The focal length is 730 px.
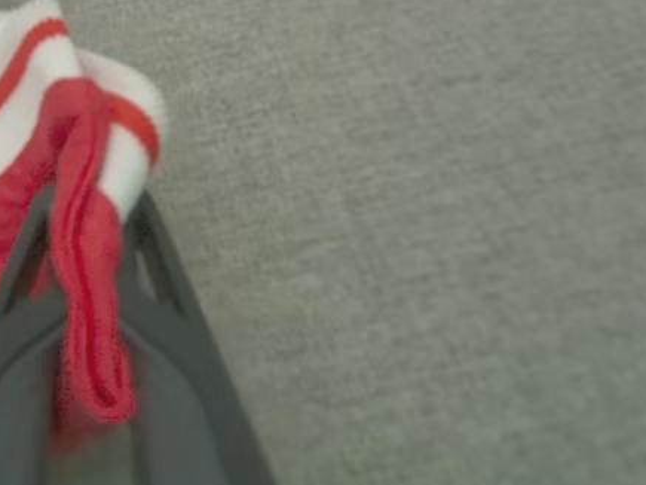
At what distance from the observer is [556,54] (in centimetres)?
15.9

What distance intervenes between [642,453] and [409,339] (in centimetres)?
3.4

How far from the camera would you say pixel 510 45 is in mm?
160

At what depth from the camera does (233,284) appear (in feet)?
0.412

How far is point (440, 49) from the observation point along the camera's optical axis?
0.158 metres

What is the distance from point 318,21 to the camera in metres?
0.161

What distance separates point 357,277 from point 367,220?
0.038 ft

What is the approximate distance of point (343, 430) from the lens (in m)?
0.116

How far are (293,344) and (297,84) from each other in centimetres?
5.6

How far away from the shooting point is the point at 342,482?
11.3 cm

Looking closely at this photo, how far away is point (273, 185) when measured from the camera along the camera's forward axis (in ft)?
0.448

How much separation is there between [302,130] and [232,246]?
29 millimetres

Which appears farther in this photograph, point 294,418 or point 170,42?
point 170,42

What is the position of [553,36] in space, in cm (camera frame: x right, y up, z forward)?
(4.5, 4.2, 16.2)

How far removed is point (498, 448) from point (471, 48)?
0.080 meters

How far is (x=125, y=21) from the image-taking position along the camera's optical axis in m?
0.159

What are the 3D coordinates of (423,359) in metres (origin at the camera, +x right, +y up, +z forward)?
(0.014, -0.018, 0.123)

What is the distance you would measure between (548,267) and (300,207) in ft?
0.132

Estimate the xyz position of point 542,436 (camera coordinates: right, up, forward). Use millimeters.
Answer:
(30, -27, 120)
